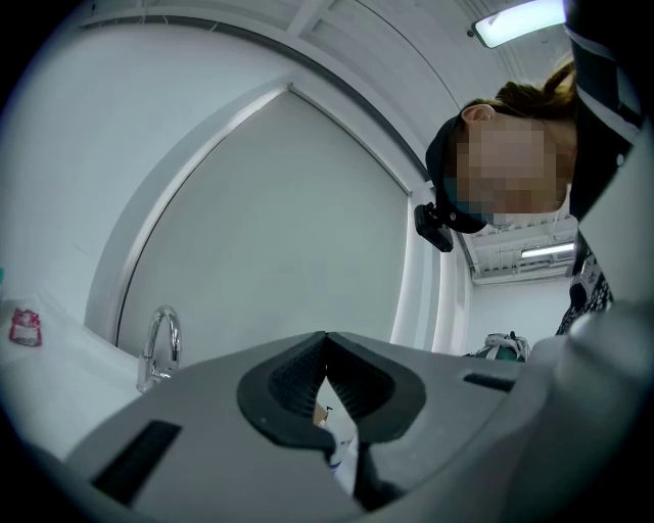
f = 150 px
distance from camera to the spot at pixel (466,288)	2.20 m
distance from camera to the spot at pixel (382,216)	1.16 m
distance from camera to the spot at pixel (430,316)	1.56 m
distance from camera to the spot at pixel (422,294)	1.08 m
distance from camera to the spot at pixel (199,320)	0.46 m
